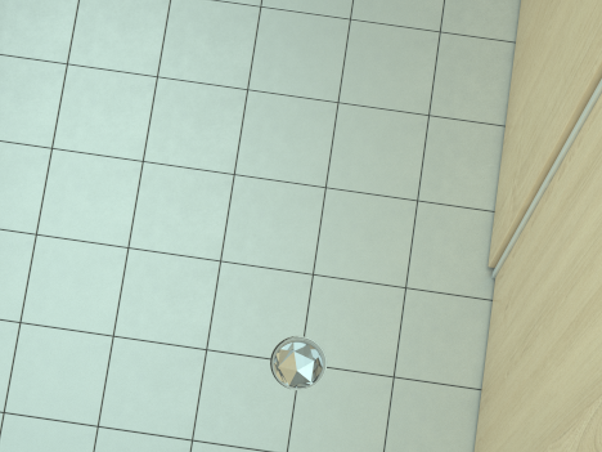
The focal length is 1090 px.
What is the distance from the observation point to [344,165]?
417 centimetres

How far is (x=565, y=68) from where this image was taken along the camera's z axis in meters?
3.44

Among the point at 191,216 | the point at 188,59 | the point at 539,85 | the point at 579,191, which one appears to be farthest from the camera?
the point at 188,59

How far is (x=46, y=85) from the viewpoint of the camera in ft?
13.9

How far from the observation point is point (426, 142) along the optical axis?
4.23 meters

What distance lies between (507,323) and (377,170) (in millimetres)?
822

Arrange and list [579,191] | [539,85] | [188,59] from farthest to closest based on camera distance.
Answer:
[188,59], [539,85], [579,191]

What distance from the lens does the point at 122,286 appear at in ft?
12.8

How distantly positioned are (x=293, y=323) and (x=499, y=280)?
2.31ft

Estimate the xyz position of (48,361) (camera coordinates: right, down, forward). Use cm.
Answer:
(-85, 43, 376)

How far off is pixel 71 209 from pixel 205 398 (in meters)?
0.83

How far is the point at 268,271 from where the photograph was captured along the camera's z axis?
3.97 metres

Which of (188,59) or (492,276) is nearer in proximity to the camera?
(492,276)

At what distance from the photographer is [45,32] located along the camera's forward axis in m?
4.32

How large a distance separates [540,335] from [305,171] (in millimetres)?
1286

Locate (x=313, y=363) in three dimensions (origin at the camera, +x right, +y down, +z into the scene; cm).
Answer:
(5, 45, 383)

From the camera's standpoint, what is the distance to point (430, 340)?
12.8 feet

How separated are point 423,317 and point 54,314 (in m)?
1.27

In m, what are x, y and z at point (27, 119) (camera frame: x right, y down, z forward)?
(-0.96, -0.36, 4.16)

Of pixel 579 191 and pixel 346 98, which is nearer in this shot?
pixel 579 191

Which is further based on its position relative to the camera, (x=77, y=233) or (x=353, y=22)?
(x=353, y=22)

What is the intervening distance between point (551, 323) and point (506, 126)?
1.32m

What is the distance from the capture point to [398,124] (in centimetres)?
426
